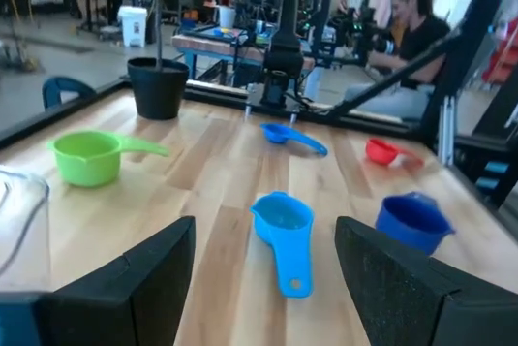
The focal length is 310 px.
Question: What is the fingertip distance to the handle near [133, 144], in m?
Answer: 0.342

Question: How far should the end effector advance along its axis to be level with the light blue cup near [283, 214], in m?
Answer: 0.236

Question: Sideways move to line up with the light blue cup near [283, 214], please. I need it in m. Count left as positive.
Answer: -0.039

